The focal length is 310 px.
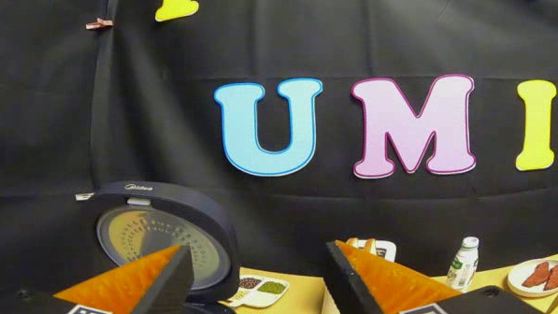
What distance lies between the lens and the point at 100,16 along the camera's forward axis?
954 millimetres

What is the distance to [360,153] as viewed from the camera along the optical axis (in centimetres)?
81.2

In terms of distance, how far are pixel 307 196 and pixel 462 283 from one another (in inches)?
20.27

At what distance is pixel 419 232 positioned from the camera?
2.544 ft

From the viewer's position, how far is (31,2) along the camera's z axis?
62.5cm

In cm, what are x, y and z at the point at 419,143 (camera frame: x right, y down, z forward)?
(38.4, -2.9, 75.8)

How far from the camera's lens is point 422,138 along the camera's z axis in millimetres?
754

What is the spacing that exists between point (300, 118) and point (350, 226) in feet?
1.269

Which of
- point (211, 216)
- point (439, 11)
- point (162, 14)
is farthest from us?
point (162, 14)

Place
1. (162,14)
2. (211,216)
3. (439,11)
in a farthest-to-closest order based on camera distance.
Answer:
(162,14), (439,11), (211,216)

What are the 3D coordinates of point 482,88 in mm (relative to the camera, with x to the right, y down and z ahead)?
(576, -186, 678)

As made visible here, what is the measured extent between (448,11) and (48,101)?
52.58 inches

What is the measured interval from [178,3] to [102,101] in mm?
523

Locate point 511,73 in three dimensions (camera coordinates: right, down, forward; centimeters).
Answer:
(67.5, -22.7, 63.4)

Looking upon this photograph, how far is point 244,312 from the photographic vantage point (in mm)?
661

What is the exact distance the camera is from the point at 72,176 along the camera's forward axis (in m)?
0.894

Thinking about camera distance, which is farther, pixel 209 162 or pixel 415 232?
pixel 209 162

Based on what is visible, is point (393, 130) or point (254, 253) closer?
point (393, 130)

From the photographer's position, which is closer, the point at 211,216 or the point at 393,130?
the point at 211,216

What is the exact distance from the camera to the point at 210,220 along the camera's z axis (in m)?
0.357

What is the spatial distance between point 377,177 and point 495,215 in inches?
15.66

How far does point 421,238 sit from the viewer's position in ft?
2.541

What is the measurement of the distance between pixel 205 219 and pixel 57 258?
87.1 centimetres
